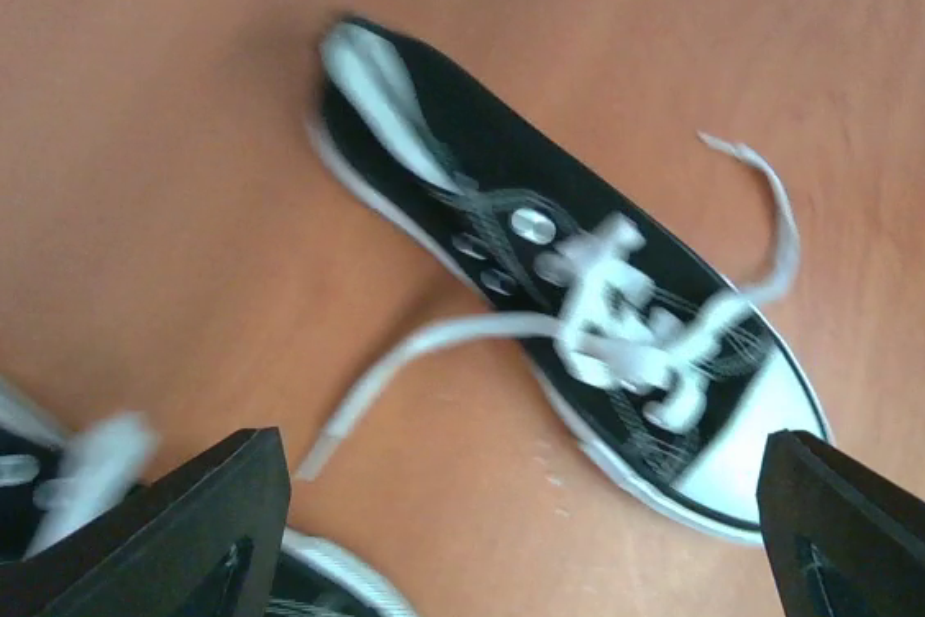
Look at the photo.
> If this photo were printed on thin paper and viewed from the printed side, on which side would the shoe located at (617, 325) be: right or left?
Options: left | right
right
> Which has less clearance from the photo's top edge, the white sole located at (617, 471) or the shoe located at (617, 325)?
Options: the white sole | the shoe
the shoe
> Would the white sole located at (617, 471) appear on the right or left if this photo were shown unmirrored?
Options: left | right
right
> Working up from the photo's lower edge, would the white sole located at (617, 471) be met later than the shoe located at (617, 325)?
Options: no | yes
no
